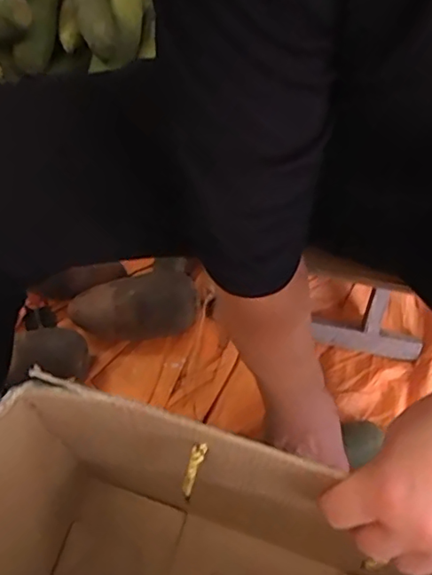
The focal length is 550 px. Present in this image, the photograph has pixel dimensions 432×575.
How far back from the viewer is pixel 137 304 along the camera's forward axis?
0.661 m

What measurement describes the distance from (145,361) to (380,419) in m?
0.298

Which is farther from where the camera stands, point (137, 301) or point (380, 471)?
point (137, 301)

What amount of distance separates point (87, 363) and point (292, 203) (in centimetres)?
41.2

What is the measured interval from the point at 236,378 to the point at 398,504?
43.6 cm

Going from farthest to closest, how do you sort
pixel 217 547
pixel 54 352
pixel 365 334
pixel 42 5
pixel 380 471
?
pixel 42 5, pixel 365 334, pixel 54 352, pixel 217 547, pixel 380 471

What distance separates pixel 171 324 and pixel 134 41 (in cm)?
46.2

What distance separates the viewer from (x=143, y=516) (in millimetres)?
505

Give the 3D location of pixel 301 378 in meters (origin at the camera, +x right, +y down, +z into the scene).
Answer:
(0.073, 0.079, 0.473)

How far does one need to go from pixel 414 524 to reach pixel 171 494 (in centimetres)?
29.3

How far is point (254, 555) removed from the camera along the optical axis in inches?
19.56

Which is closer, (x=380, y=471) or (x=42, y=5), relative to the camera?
(x=380, y=471)

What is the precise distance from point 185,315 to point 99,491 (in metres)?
0.241

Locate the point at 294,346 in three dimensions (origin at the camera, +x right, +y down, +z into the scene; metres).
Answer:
(0.061, 0.047, 0.433)

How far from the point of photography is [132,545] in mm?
492

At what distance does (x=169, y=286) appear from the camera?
661 millimetres

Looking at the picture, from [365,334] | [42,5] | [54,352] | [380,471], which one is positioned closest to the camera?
[380,471]

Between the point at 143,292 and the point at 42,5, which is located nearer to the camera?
the point at 143,292

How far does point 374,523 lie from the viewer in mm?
273

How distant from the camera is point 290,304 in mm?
396

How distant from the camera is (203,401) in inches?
26.47

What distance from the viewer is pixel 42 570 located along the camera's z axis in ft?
1.519

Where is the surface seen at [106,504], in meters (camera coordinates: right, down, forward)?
(-0.104, 0.206, 0.507)
